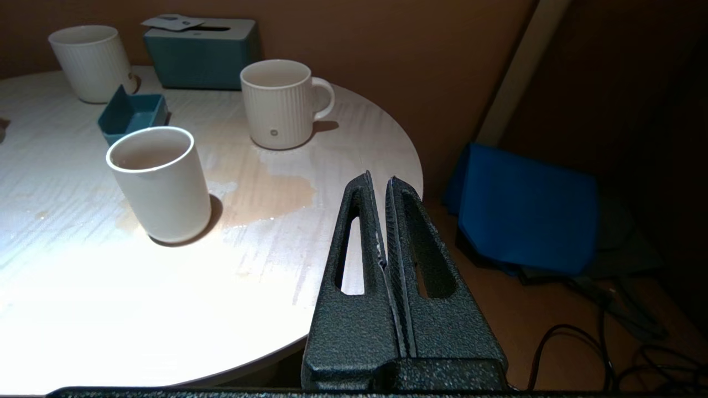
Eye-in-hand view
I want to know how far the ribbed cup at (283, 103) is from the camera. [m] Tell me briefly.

0.463 metres, roughly.

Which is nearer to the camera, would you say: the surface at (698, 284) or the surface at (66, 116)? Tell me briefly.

The surface at (66, 116) is nearer the lens.

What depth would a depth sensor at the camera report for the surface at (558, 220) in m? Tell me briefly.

That's 0.723 metres.

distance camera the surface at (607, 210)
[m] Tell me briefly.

Somewhere near 0.743 metres.

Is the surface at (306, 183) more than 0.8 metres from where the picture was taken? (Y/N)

N

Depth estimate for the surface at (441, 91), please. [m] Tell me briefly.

That's 0.786 metres.

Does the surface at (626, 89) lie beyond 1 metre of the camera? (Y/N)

N

